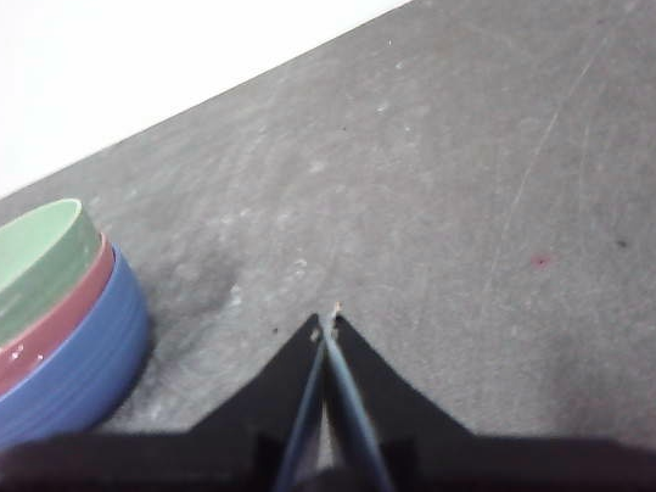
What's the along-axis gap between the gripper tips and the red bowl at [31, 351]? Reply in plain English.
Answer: The remaining forward travel before the fingers are even with the red bowl at [31, 351] is 5.0 in.
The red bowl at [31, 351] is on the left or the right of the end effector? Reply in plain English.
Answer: To line up with the red bowl at [31, 351], the gripper must shift left.
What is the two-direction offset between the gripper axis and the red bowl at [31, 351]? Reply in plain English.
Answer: The sideways and vertical offset from the gripper's axis to the red bowl at [31, 351] is 6.0 in left and 3.7 in down.
